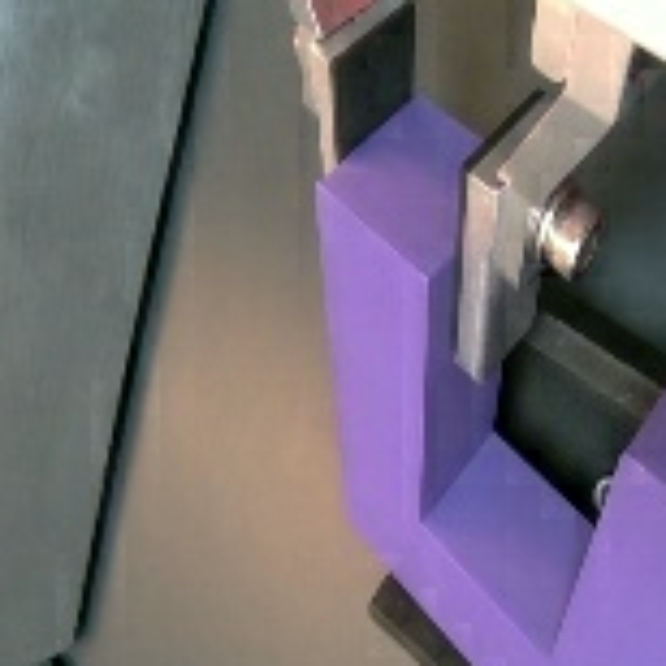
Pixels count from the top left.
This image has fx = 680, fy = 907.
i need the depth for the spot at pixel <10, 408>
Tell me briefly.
Its depth is about 29.6 cm.

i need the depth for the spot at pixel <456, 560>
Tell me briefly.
Its depth is about 16.3 cm.

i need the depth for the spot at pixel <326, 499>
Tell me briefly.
Its depth is about 25.0 cm.

